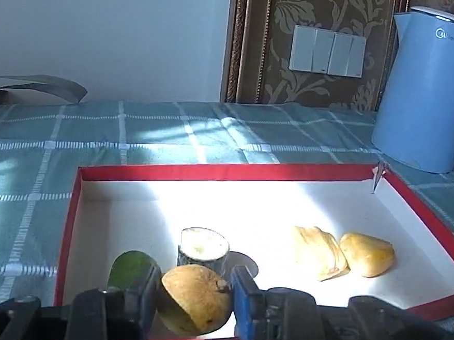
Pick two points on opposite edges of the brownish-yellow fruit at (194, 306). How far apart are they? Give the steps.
Physical span: about 2.5 cm
Opposite edges: (194, 264), (194, 335)
Apparent span = 335 - 264 = 71 px
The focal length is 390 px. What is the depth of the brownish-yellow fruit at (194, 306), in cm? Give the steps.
Depth = focal length * physical span / apparent span = 390 * 2.5 / 71 = 13.7 cm
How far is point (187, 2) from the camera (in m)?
0.647
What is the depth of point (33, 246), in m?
0.280
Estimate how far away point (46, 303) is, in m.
0.232
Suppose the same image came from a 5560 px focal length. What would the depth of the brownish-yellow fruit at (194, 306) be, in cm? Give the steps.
Depth = focal length * physical span / apparent span = 5560 * 2.5 / 71 = 195.8 cm
